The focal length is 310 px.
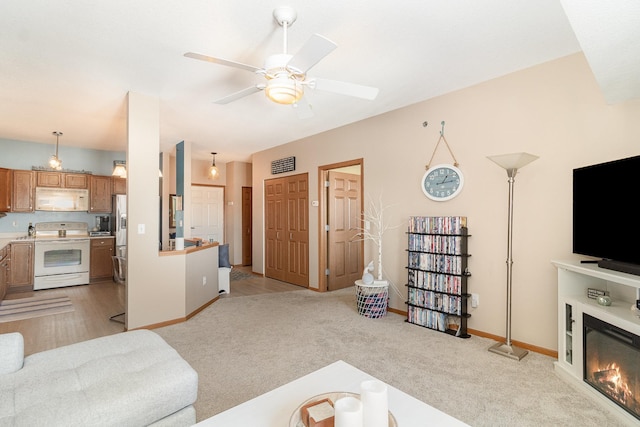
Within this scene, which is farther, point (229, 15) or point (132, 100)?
point (132, 100)

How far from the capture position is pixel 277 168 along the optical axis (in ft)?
20.2

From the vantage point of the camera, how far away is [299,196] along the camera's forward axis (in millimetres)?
5703

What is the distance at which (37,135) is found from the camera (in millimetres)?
5309

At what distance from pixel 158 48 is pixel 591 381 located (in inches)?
163

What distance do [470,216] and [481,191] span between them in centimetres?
29

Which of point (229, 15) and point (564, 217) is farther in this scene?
point (564, 217)

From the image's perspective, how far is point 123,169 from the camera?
5.00 m

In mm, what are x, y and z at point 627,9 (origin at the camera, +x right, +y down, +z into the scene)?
(1598, -1060, 1618)

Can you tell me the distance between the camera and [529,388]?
2299 millimetres

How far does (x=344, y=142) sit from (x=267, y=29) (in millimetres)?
2677

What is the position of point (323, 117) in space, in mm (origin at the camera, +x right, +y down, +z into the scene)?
(50, -1376, 4465)

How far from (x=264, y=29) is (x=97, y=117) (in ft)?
11.0

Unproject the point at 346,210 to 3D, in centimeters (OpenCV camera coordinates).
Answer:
(48, -5, 559)

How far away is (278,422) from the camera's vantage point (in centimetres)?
126

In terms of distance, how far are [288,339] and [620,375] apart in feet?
8.42

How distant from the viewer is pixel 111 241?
6.12 meters

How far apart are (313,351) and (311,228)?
8.87ft

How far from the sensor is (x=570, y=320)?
8.04 ft

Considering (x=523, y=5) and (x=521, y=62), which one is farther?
(x=521, y=62)

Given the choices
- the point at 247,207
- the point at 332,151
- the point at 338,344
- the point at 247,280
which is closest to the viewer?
the point at 338,344

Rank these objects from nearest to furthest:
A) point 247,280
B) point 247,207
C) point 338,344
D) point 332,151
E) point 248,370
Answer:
point 248,370 → point 338,344 → point 332,151 → point 247,280 → point 247,207

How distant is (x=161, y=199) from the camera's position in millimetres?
6566
